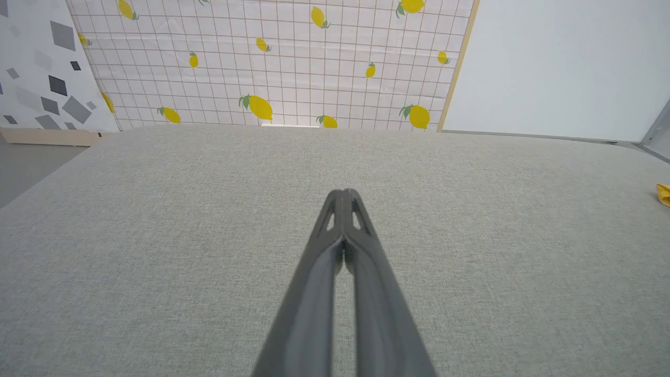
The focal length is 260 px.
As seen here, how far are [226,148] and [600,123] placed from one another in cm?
165.1

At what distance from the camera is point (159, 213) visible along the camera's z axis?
10.08 inches

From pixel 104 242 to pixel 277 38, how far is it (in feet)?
2.52

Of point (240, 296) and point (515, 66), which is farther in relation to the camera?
point (515, 66)

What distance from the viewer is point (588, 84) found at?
1.05 metres

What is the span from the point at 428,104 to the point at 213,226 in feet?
2.91

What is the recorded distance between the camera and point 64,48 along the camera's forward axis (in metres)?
0.80

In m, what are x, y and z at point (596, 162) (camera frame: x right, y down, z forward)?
(0.438, -0.027, 0.407)

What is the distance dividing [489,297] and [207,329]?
0.22 m

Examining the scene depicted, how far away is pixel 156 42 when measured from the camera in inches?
31.48

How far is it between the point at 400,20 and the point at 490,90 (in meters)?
0.55

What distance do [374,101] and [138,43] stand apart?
0.81 metres

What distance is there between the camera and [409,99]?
91.9cm

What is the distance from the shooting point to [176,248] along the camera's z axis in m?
0.22

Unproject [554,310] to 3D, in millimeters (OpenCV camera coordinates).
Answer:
(176, 105, 195)

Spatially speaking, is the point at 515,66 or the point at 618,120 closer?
the point at 515,66

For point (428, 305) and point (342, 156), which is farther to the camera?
point (342, 156)

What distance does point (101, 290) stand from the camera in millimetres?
190

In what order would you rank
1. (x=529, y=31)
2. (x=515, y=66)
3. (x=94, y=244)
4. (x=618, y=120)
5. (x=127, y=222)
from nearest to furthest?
1. (x=94, y=244)
2. (x=127, y=222)
3. (x=529, y=31)
4. (x=515, y=66)
5. (x=618, y=120)

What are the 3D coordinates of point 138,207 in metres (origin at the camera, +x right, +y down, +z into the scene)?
(-0.208, 0.030, 0.263)

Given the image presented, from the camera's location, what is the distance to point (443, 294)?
20.2cm

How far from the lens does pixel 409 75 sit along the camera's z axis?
86.9 centimetres

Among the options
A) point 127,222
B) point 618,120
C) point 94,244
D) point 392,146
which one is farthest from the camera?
point 618,120
